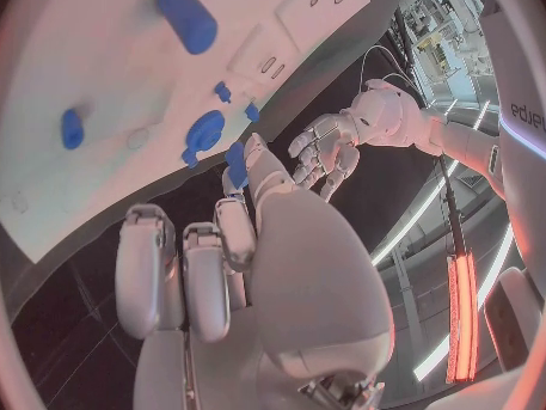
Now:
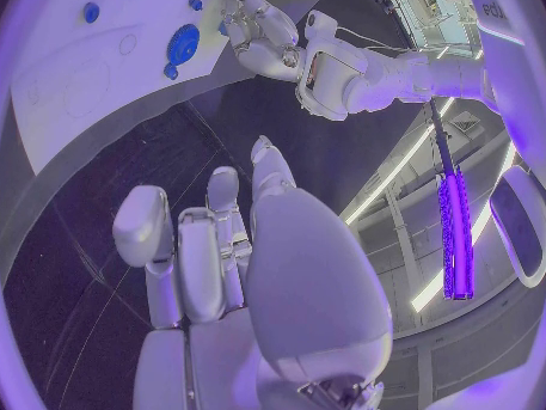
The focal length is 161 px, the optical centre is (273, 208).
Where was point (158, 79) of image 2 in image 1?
[174, 164]
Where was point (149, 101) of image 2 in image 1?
[164, 181]
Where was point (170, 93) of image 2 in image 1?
[186, 171]
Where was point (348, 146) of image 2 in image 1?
[358, 213]
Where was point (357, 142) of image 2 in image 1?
[368, 209]
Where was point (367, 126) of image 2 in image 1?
[378, 192]
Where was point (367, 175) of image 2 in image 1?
[376, 241]
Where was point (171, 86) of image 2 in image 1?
[188, 165]
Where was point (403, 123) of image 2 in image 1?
[413, 188]
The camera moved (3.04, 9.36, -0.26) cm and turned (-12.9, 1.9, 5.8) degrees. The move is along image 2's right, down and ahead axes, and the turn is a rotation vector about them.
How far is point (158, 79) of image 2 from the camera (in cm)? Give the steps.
Match in image 1: (174, 164)
Lens distortion: too large to triangulate
Depth by eye ≈ 20.4 cm
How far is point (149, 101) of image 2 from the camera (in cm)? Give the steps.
Match in image 1: (164, 181)
Lens distortion: too large to triangulate
Depth by eye ≈ 22.6 cm
